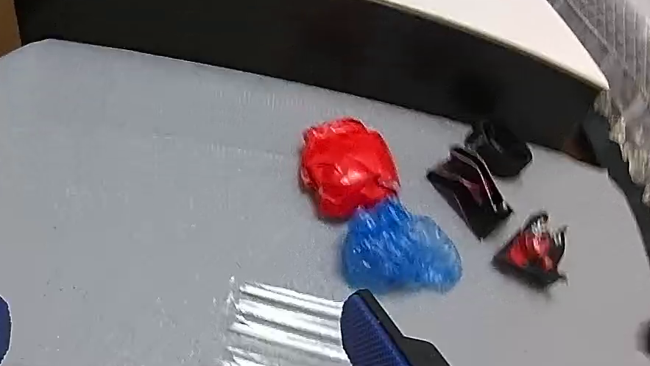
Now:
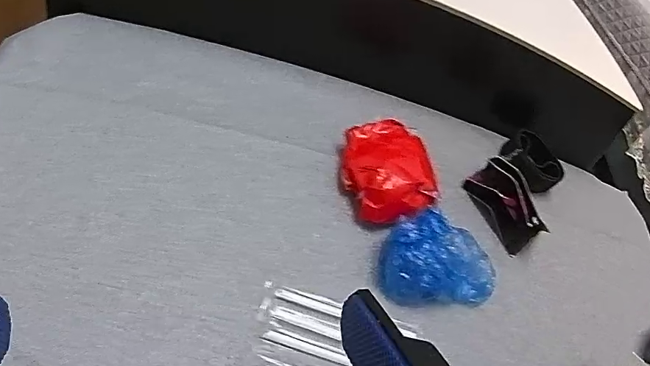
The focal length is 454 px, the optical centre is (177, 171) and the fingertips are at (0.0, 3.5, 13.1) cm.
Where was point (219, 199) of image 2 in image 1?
[183, 204]
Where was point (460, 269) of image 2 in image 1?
[423, 254]
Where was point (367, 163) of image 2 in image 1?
[324, 160]
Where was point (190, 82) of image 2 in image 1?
[154, 97]
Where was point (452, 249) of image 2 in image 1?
[413, 236]
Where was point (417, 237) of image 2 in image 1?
[376, 226]
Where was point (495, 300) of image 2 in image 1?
[463, 284]
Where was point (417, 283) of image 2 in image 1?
[378, 271]
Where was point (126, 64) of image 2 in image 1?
[95, 85]
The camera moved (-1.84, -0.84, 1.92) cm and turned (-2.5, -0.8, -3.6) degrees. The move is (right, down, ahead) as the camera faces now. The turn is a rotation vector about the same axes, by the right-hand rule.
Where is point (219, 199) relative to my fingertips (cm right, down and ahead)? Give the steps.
In image 1: (183, 204)
Lens distortion: small
Without the rotation = (183, 204) rotated by (2.5, 0.8, 3.6) degrees = (188, 185)
Shift in x = 188 - 219 = -31 px
Pixels from centre = 188 - 177 = 11 px
Depth = (focal length * move right - pixels from centre * move ahead) / shift = (454 * (-1.84) - 11 * 1.92) / (-31) = (-835.36 - 21.12) / (-31) = -856.48 / (-31) = 27.6 cm
Right of the camera = (x - centre x) * depth / focal length = (219 - 177) * 27.6 / 454 = 2.6 cm
Down from the camera = (y - centre y) * depth / focal length = (199 - 171) * 27.6 / 454 = 1.7 cm
From the fingertips = (right, down, depth) - fingertips = (2.6, 1.7, 27.6) - (0.0, 3.5, 13.1) = (2.6, -1.8, 14.5) cm
Between the fingers? no
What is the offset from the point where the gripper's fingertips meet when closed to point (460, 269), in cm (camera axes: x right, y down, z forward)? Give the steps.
In image 1: (423, 254)
Lens distortion: too large to triangulate
Depth by eye: about 23.8 cm
Right of the camera: about 17.6 cm
Down from the camera: about 6.1 cm
From the fingertips = (right, down, depth) - fingertips = (17.6, 6.1, 23.8) - (0.0, 3.5, 13.1) = (17.6, 2.6, 10.7) cm
Between the fingers? no
